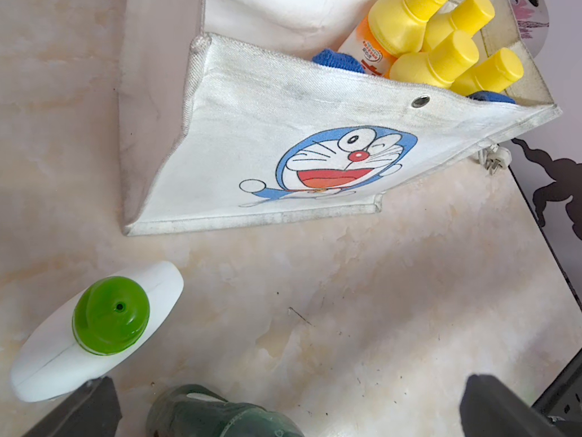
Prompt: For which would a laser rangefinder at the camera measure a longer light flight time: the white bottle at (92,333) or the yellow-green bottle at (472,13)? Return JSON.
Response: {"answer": "the yellow-green bottle"}

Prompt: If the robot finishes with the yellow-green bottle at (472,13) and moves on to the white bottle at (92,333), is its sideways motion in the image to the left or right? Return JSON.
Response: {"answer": "left"}

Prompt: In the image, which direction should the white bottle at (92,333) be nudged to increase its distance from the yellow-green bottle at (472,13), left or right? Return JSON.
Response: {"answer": "left"}

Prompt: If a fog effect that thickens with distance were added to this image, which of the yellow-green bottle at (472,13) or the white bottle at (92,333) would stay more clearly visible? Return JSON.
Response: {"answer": "the white bottle"}

